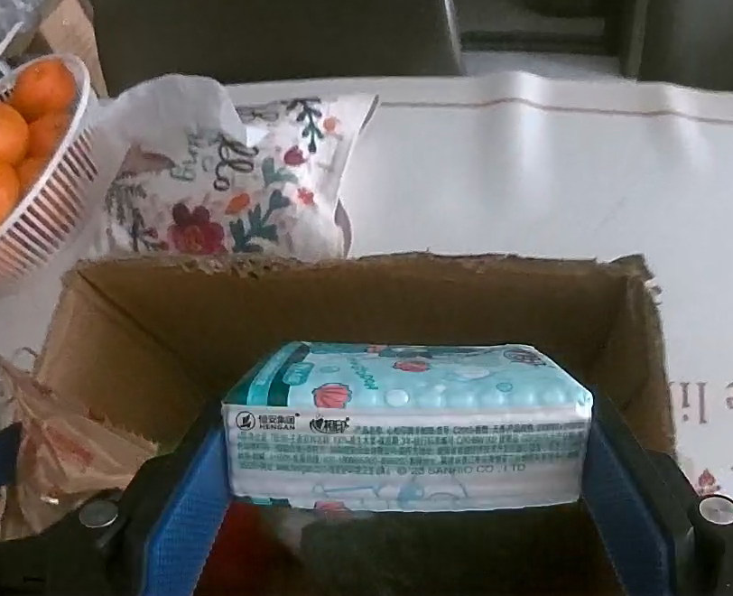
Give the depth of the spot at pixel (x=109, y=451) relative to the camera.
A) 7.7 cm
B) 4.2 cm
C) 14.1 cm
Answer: C
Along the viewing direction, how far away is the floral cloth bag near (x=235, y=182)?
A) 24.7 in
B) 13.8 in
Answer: B
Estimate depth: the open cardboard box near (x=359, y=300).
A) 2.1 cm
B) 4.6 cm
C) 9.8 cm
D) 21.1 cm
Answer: D
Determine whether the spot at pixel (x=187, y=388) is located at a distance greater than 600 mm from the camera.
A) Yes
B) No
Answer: B
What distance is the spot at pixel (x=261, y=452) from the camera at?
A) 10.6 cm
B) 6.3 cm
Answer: A
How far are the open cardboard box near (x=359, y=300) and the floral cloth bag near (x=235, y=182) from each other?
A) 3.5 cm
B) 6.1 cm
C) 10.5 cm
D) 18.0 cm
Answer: D
